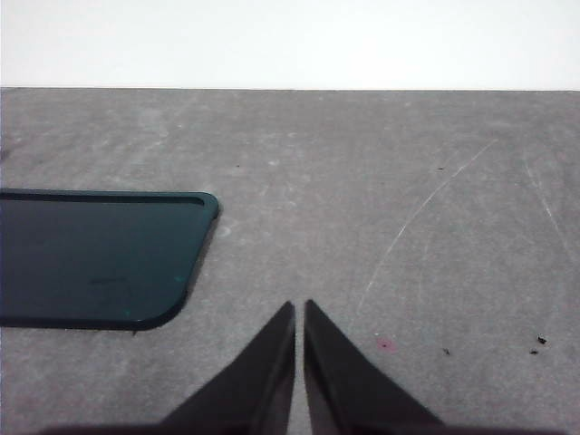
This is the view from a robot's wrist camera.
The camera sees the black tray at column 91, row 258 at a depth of 32 cm.
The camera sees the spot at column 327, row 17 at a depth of 62 cm.
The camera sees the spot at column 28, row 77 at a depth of 70 cm.
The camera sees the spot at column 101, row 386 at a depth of 23 cm.
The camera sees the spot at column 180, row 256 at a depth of 32 cm.
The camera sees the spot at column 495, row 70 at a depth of 65 cm.
